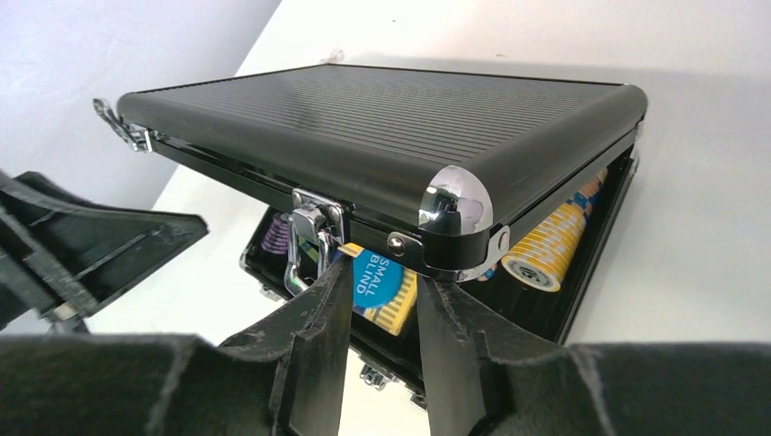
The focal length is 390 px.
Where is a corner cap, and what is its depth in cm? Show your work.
Pixel: (456, 204)
Endpoints: (455, 166), (455, 235)
Apparent span = 235 - 166 = 69 px
Physical span ≈ 2.1 cm
Depth = focal length · physical span / apparent span = 390 · 2.1 / 69 = 11.9 cm
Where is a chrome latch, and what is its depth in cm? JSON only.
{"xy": [316, 220], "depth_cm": 13.1}
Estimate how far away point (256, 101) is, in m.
0.224
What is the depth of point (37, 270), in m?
0.223
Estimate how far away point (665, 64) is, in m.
0.287
